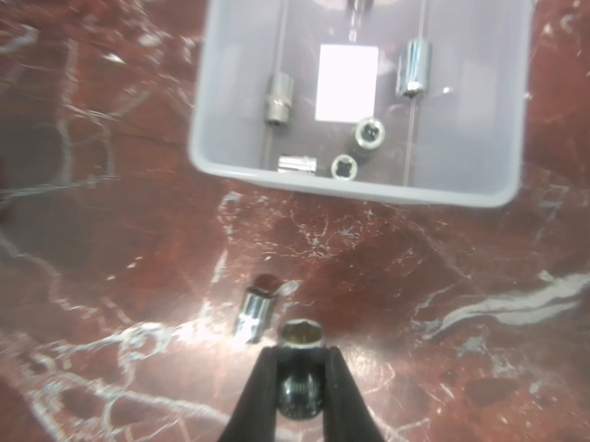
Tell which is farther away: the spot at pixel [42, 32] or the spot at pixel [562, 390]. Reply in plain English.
It would be the spot at pixel [42, 32].

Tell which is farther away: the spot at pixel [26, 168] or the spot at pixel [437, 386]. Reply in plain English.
It would be the spot at pixel [26, 168].

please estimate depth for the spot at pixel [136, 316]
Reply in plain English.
Close to 161 mm.

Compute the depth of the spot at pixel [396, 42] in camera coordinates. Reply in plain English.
That's 154 mm.

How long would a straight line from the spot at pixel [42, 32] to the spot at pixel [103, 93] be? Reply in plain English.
Around 64 mm.

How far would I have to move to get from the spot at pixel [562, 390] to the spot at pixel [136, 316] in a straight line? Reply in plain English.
Around 256 mm.

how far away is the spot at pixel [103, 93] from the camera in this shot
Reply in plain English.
Depth: 169 mm.

